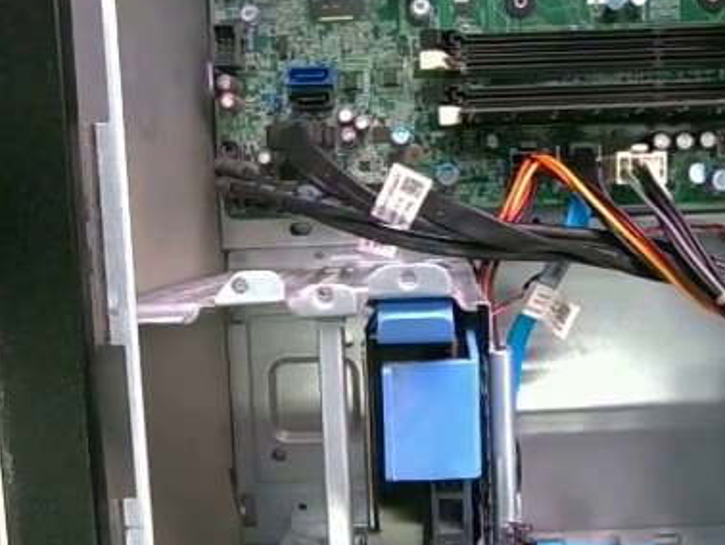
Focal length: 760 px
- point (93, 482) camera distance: 15.4 centimetres
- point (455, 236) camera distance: 23.6 centimetres
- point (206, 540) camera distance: 27.0 centimetres
